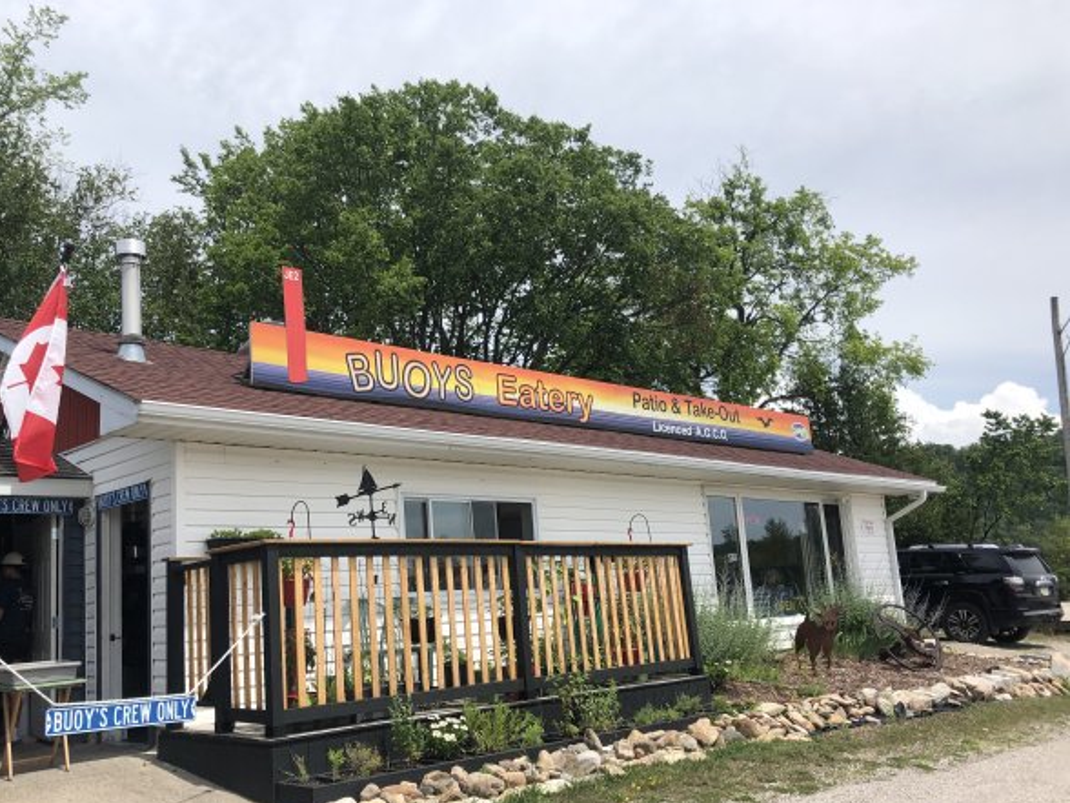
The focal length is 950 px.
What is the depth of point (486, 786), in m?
6.086
